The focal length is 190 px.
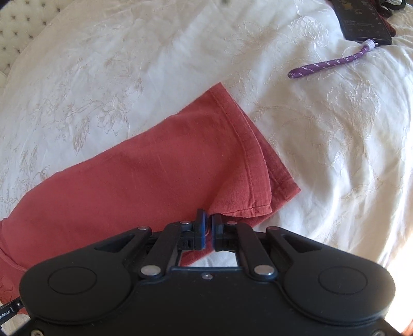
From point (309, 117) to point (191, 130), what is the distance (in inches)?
4.65

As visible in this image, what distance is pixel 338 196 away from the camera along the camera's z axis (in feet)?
0.461

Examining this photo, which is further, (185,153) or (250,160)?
(185,153)

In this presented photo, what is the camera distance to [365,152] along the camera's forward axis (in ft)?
0.414

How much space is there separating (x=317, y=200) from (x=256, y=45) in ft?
0.627

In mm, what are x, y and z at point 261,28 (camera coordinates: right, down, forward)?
(71, -187, 200)

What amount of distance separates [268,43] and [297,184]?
6.36 inches

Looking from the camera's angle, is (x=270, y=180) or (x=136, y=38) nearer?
(x=270, y=180)

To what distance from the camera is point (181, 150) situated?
193 mm

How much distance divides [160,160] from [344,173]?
0.176 metres

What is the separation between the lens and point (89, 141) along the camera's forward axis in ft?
0.870

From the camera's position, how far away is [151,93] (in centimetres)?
25.3

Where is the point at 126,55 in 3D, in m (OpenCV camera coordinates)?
(-0.157, -0.218, 0.301)

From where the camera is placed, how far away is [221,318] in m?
0.038

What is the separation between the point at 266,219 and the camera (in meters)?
0.144

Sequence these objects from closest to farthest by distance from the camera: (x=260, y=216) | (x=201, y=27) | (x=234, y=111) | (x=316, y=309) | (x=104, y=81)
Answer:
(x=316, y=309)
(x=260, y=216)
(x=234, y=111)
(x=201, y=27)
(x=104, y=81)

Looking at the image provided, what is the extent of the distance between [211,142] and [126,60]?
0.260m

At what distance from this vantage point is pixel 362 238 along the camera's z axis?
0.141m

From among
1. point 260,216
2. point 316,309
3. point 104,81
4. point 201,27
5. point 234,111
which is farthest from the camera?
point 104,81

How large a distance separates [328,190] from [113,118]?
0.956ft

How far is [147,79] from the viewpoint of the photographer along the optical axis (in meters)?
0.259

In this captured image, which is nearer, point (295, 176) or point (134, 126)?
point (295, 176)

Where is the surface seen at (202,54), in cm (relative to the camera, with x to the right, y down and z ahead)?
(-0.8, -15.9, 23.4)
